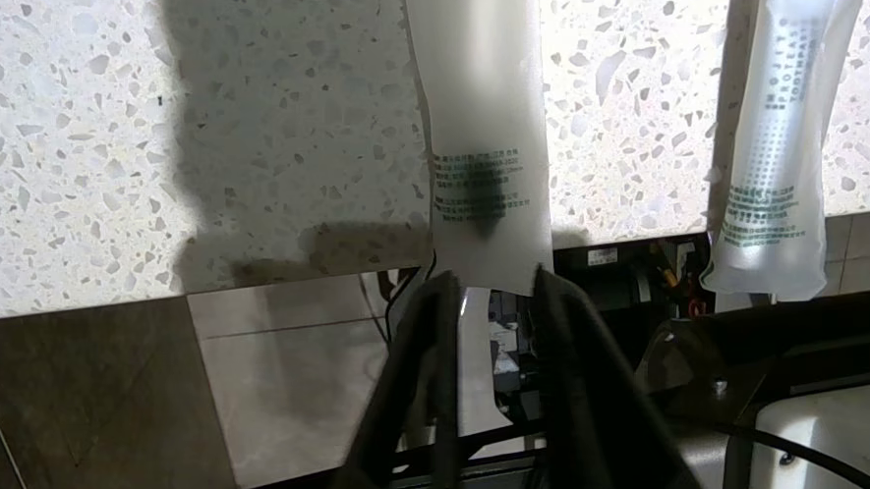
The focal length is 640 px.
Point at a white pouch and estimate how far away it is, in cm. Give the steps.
Location: (472, 11)
Endpoints: (429, 132), (545, 125)
Span in pixels = √((545 - 429)² + (132 - 125)²) = 116 px
True span ≈ 2.8 cm
Distance = focal length × true span / span in pixels = 640 × 2.8 / 116 = 15.4 cm
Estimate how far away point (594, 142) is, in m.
0.177
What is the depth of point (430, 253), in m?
0.184
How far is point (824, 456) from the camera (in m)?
0.309
